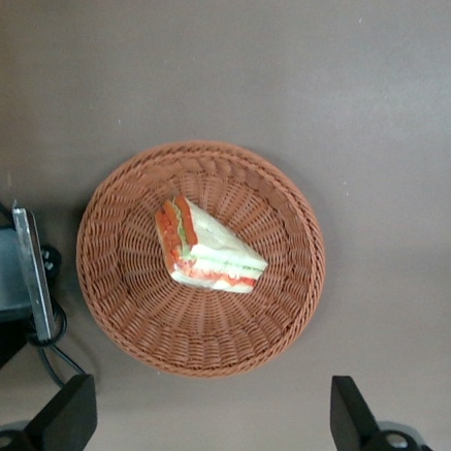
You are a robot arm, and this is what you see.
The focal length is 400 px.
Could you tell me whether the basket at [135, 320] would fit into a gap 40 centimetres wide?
yep
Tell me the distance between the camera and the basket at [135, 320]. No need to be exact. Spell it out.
fifty-two centimetres
